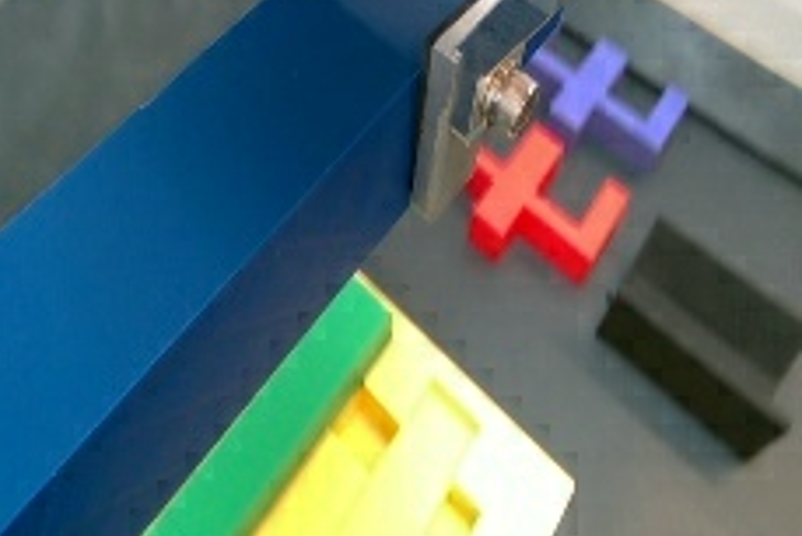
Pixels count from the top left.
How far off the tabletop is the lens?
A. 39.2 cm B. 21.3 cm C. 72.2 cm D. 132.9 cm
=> A.
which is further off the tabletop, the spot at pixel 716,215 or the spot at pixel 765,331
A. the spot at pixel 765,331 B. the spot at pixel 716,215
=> A.
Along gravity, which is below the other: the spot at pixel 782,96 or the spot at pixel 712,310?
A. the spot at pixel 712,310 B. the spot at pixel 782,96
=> A.
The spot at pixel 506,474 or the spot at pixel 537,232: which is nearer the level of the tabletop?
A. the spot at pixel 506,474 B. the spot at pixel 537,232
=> B.
